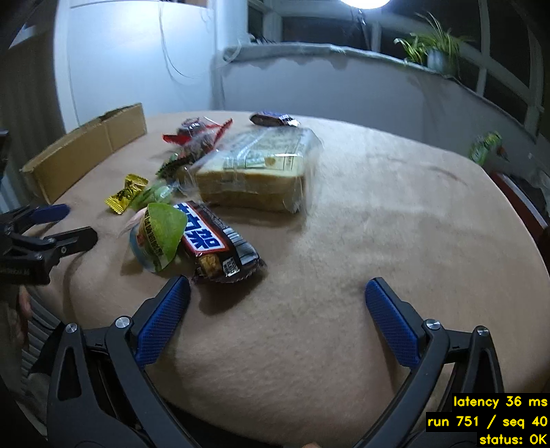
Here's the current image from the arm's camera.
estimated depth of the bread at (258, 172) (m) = 0.14
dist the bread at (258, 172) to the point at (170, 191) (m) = 0.07
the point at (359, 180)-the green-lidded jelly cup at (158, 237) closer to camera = green-lidded jelly cup at (158, 237)
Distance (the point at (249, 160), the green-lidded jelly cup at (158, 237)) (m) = 0.08
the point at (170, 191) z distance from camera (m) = 0.15
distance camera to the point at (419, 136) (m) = 0.62
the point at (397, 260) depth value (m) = 0.12
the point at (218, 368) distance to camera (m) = 0.07
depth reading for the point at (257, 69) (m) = 0.66
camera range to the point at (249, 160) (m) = 0.15
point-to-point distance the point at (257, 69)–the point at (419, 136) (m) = 0.66
